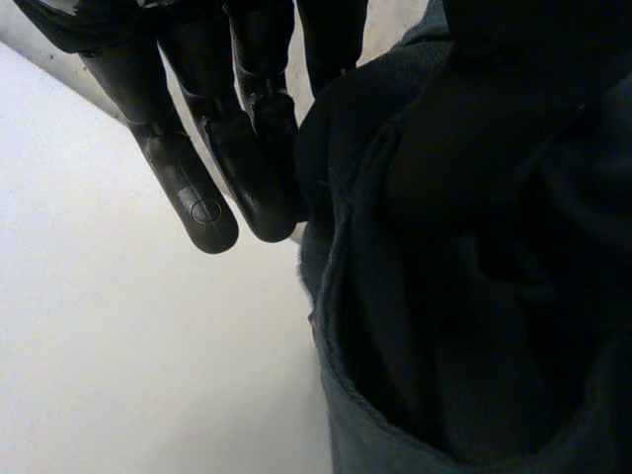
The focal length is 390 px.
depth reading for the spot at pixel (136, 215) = 40.7cm
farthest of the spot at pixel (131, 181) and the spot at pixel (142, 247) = The spot at pixel (131, 181)
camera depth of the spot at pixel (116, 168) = 44.3cm
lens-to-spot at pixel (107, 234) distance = 37.2cm
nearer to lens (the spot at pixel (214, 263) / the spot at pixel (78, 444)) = The spot at pixel (78, 444)
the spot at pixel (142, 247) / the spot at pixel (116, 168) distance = 12.4cm
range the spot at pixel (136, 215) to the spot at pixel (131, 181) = 5.8cm
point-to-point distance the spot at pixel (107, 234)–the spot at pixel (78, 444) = 19.3cm
